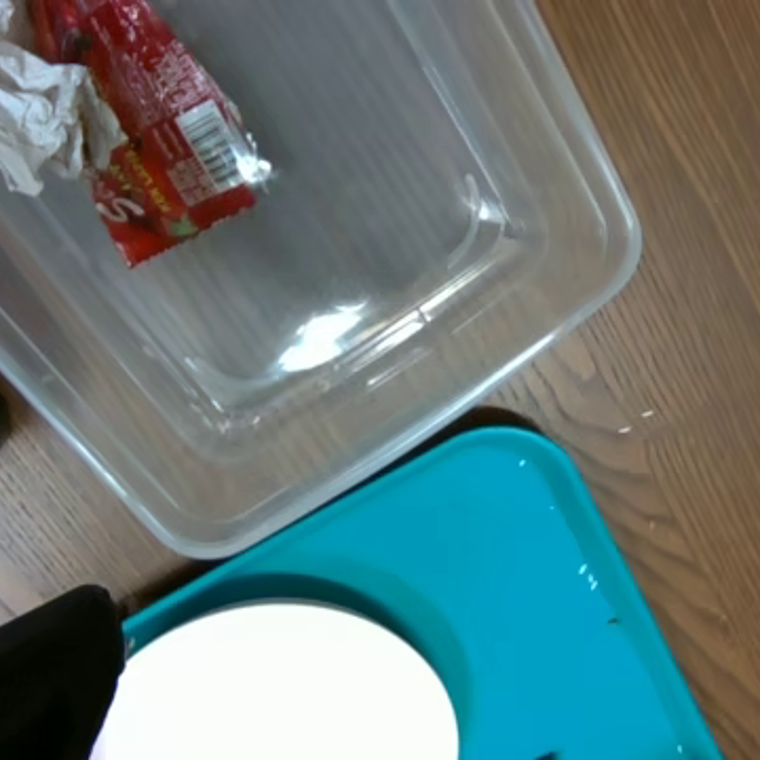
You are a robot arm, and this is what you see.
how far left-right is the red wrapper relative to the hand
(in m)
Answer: Left by 0.104 meters.
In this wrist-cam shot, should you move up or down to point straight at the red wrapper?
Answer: Up.
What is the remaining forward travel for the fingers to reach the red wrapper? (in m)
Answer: 0.203 meters.
